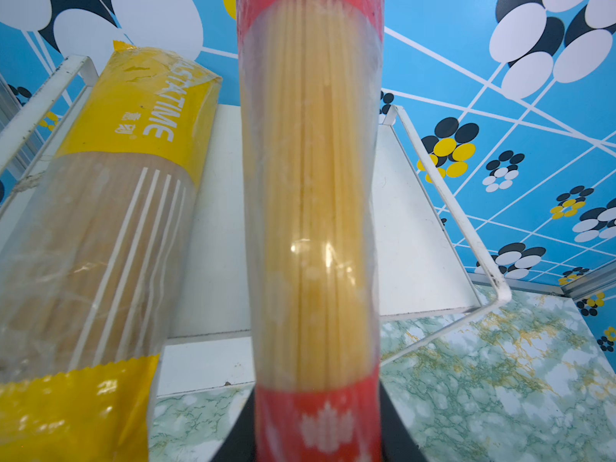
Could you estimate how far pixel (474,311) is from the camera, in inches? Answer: 6.9in.
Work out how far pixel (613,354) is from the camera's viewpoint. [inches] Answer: 24.1in.
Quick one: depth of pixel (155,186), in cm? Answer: 13.5cm.
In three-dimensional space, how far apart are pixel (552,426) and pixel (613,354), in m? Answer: 0.324m.
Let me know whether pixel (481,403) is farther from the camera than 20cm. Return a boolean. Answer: True
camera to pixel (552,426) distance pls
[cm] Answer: 47.6cm.
